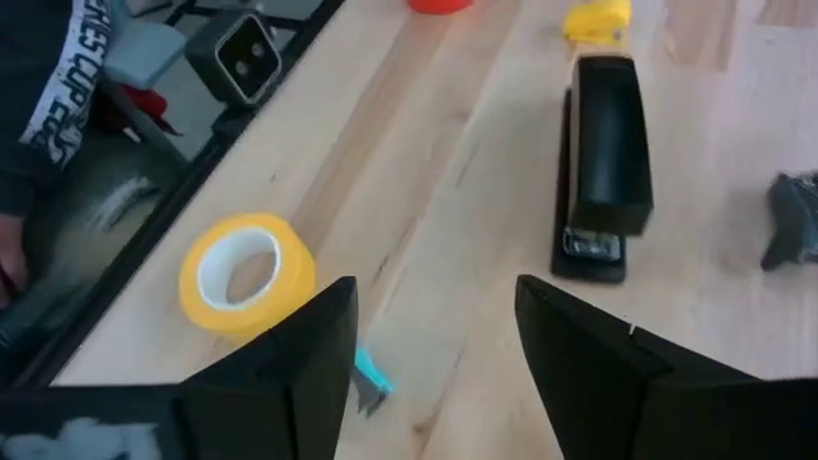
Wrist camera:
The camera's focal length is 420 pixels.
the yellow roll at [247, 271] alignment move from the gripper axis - left 97 mm; down 46 mm
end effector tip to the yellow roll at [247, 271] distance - 152 mm
